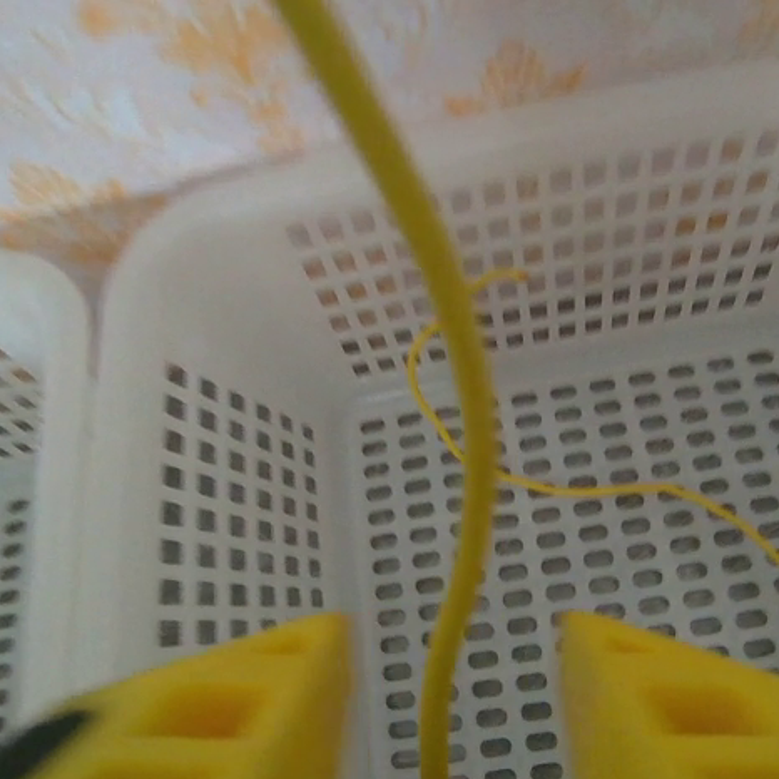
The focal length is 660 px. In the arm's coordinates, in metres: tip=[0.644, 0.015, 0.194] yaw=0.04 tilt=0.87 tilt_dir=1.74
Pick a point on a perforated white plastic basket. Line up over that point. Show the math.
Perforated white plastic basket: at (743, 321)
Spot straight below the gripper: (524, 661)
Error right in the picture ≈ 0.092 m
Error up in the picture ≈ 0.122 m
Picture right, in the arm's axes = (cos(yaw), sin(yaw)) = (cos(0.04), sin(0.04)) = (0.999, 0.040)
Picture up, in the arm's axes = (-sin(yaw), cos(yaw)) = (-0.040, 0.999)
Move = error right * picture right + error up * picture up = 0.092 * (0.999, 0.040) + 0.122 * (-0.040, 0.999) = (0.087, 0.126) m
Target = tip + move = (0.644, 0.015) + (0.087, 0.126) = (0.731, 0.141) m
Length of the move = sqrt(0.087^2 + 0.126^2) = 0.153 m
Already lined up (within 0.02 m)? 0.153 >= 0.02, so no
